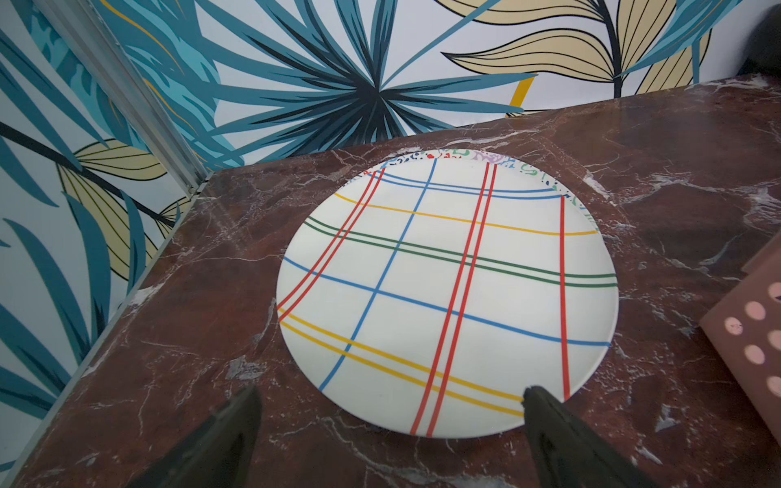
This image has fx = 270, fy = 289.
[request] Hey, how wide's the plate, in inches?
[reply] 9.4 inches
